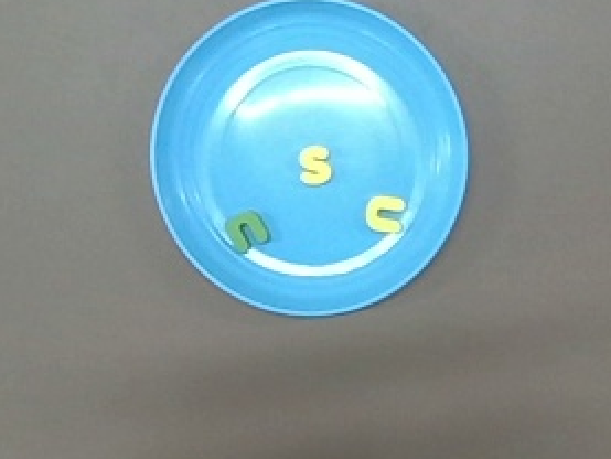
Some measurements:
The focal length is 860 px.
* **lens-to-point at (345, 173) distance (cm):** 55.1
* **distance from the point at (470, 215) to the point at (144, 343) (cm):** 23.2
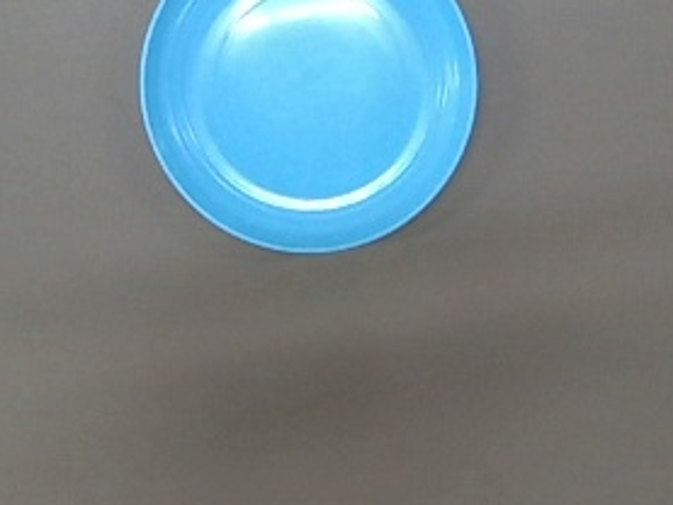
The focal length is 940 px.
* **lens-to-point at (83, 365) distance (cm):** 60.6
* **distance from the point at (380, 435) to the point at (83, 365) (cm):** 19.6
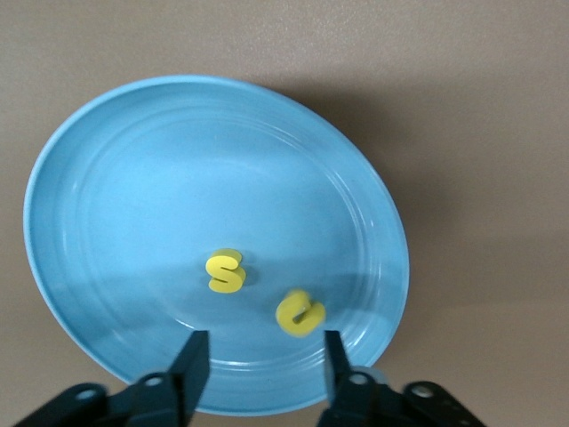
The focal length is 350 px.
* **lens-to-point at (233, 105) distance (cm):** 15.0
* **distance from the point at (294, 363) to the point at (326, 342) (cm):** 7.4
